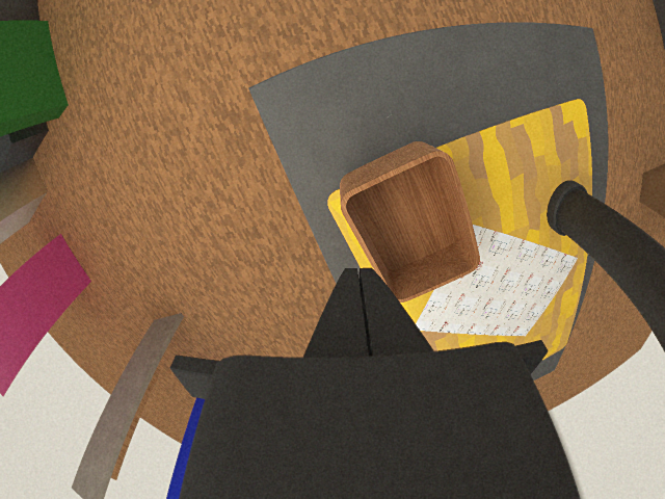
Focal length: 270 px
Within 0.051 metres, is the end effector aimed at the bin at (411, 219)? no
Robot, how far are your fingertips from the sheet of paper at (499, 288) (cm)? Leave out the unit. 39
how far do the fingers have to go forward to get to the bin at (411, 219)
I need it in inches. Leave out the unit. 8
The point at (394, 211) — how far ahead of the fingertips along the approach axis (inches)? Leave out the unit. 8
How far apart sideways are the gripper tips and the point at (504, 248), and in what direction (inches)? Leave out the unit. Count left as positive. -10
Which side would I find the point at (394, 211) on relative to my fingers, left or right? right
